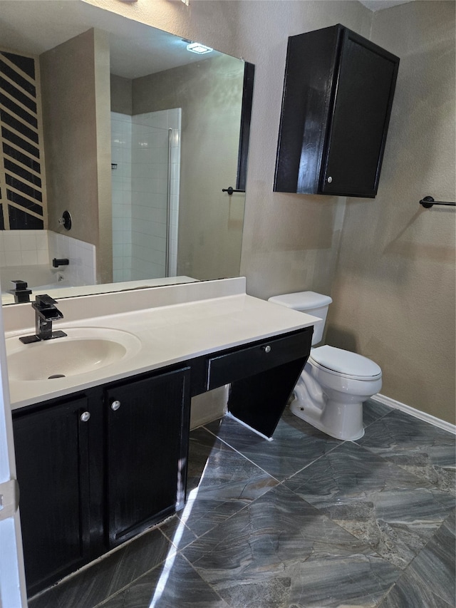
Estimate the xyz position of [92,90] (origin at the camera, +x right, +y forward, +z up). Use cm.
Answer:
(-52, 155, 82)

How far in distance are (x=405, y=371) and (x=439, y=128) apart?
1.51m

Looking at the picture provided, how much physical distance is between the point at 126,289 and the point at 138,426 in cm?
67

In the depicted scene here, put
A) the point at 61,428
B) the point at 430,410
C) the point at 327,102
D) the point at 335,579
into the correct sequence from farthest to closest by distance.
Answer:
the point at 430,410
the point at 327,102
the point at 335,579
the point at 61,428

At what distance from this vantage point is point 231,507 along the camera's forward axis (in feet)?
5.91

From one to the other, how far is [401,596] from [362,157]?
6.84ft

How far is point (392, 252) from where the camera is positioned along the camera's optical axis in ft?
8.77

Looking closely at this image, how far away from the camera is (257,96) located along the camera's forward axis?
2.05 m

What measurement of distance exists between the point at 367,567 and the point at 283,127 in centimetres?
207

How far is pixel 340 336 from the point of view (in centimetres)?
306

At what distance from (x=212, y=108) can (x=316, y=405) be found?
5.86 feet

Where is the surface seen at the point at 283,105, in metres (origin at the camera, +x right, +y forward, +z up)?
(0.29, 2.16, 1.06)

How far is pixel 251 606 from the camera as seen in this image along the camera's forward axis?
4.53 ft

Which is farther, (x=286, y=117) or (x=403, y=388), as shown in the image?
(x=403, y=388)

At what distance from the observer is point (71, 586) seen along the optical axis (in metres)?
1.40

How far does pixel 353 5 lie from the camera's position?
2389 mm

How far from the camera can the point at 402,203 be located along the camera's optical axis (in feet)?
8.43

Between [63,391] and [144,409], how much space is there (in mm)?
317

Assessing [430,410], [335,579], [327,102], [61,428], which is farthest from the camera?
[430,410]

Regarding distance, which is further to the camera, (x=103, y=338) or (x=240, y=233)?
(x=240, y=233)

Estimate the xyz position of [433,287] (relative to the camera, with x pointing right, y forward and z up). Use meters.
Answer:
(1.26, 2.50, 0.10)

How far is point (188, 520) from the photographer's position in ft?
5.63
